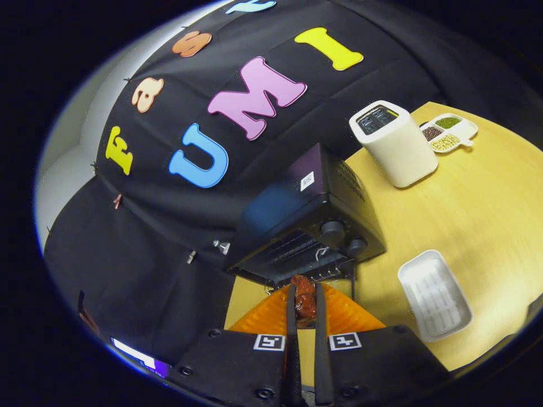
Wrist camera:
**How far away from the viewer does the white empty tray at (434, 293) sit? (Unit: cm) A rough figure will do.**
15 cm

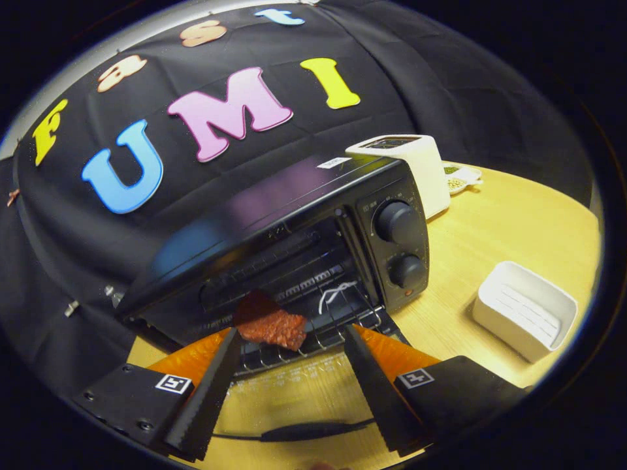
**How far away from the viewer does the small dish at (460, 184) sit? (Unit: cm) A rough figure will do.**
38 cm

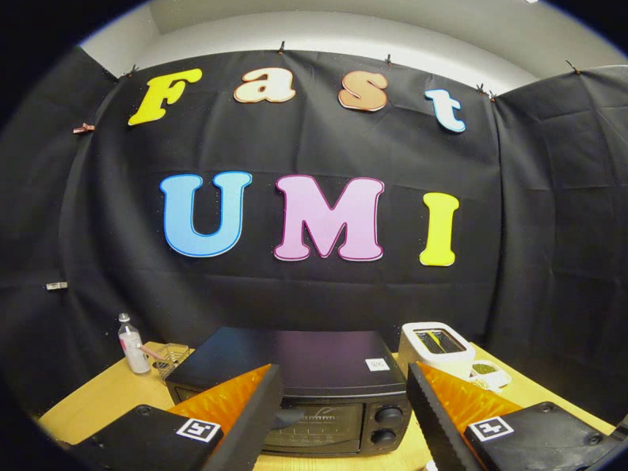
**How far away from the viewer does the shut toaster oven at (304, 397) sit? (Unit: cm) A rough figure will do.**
23 cm

